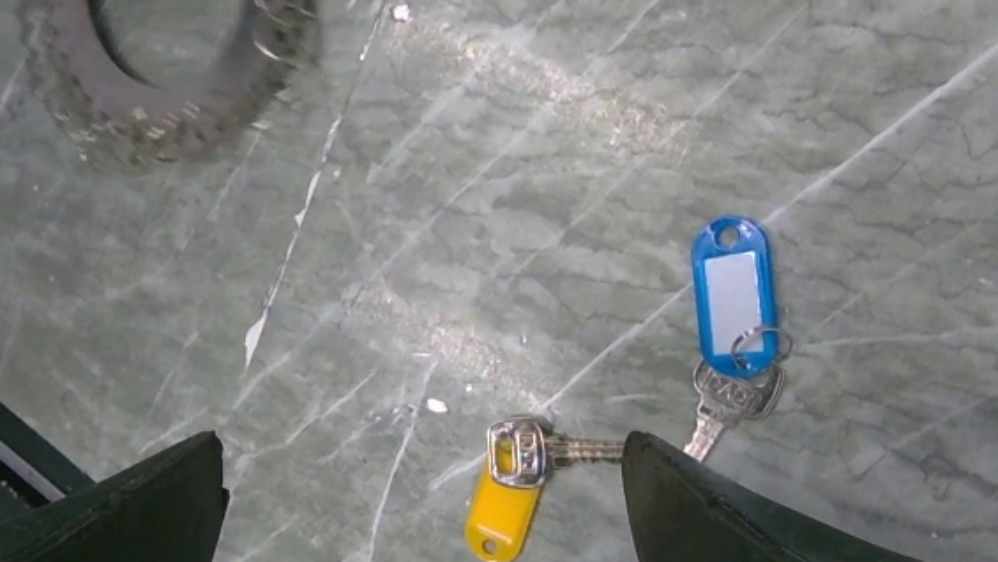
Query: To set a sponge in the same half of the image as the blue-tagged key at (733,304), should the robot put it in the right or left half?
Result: right
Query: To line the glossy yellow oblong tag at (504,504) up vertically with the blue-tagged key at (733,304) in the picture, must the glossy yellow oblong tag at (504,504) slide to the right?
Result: yes
